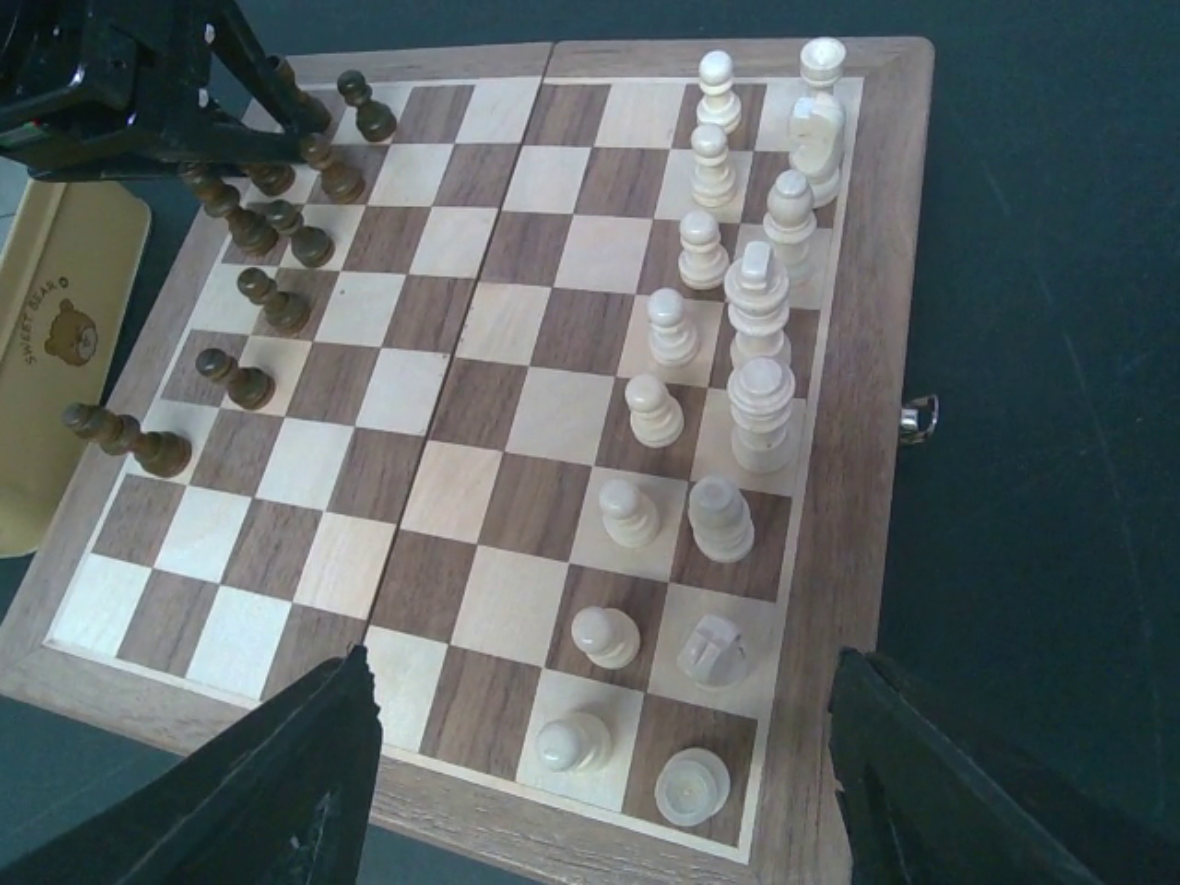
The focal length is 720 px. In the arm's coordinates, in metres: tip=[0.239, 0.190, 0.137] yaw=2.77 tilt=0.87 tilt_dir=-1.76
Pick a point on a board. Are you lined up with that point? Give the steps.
Board: pixel (402, 507)
Spot straight below the gripper: (686, 721)
Offset right in the picture ≈ -0.087 m
Offset up in the picture ≈ 0.065 m
Picture right, in the arm's axes = (cos(yaw), sin(yaw)) = (cos(2.77), sin(2.77)) = (-0.932, 0.363)
Picture up, in the arm's axes = (-sin(yaw), cos(yaw)) = (-0.363, -0.932)
Move = offset right × picture right + offset up × picture up = -0.087 × (-0.932, 0.363) + 0.065 × (-0.363, -0.932) = (0.057, -0.092) m
Target = tip + move = (0.239, 0.190) + (0.057, -0.092) = (0.296, 0.098) m
Distance to move = √(0.057² + (-0.092)²) = 0.108 m
Lined up (within 0.02 m)? 0.108 ≥ 0.02, so no
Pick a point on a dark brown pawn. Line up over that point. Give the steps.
Dark brown pawn: pixel (375, 118)
Spot straight below the gripper: (686, 721)
Offset right in the picture ≈ -0.112 m
Offset up in the picture ≈ 0.226 m
Picture right, in the arm's axes = (cos(yaw), sin(yaw)) = (cos(2.77), sin(2.77)) = (-0.932, 0.363)
Picture up, in the arm's axes = (-sin(yaw), cos(yaw)) = (-0.363, -0.932)
Move = offset right × picture right + offset up × picture up = -0.112 × (-0.932, 0.363) + 0.226 × (-0.363, -0.932) = (0.022, -0.251) m
Target = tip + move = (0.239, 0.190) + (0.022, -0.251) = (0.261, -0.061) m
Distance to move = √(0.022² + (-0.251)²) = 0.252 m
Lined up already (within 0.02 m)? 0.252 ≥ 0.02, so no
